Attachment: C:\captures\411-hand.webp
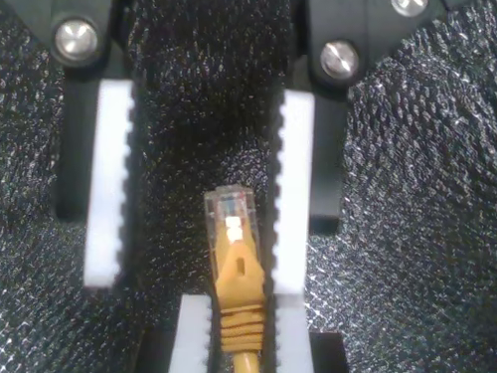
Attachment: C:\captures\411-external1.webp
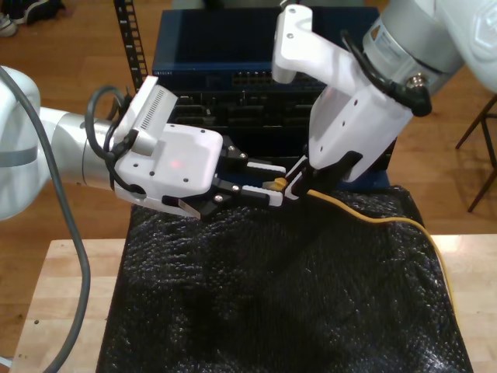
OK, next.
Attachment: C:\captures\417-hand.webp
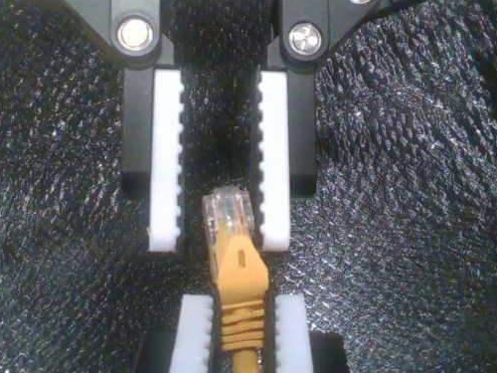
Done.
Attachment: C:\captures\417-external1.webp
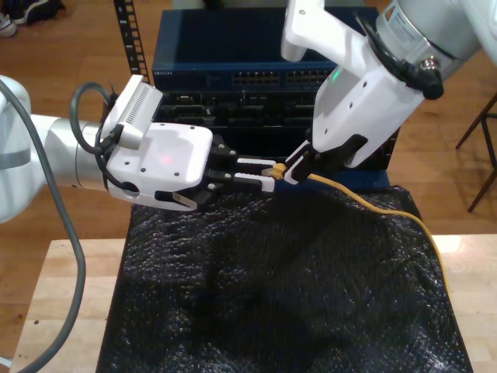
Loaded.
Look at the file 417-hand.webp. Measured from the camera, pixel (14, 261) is 49.3 cm away.
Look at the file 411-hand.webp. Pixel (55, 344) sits 46.6 cm from the camera.
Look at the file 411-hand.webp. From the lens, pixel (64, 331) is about 46.7 cm away.
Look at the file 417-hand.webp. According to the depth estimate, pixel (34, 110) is 51.0 cm from the camera.
